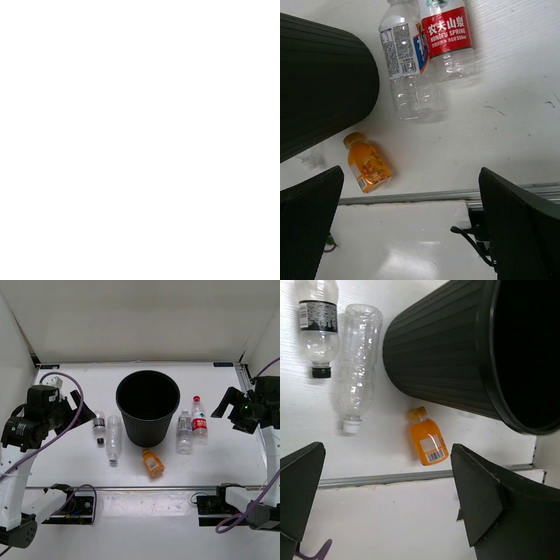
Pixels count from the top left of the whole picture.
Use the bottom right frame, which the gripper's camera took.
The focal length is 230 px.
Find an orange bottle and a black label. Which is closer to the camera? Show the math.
Orange bottle: at (427, 442), depth ≈ 46.0 cm
Black label: at (318, 316), depth ≈ 32.9 cm
Depths: 32.9 < 46.0
Closer: black label
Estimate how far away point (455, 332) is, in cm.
24.6
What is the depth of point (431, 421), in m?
0.48
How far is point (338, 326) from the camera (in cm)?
39.7
